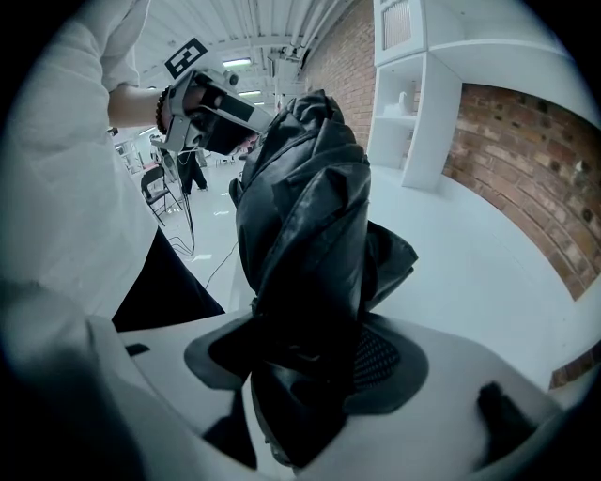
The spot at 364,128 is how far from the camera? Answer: about 99.6 centimeters
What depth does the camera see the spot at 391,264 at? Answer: about 9.4 centimeters
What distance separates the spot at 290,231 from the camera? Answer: about 6.9 centimeters
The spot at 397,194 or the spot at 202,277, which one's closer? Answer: the spot at 397,194
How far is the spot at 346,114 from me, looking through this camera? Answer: about 117.3 centimeters
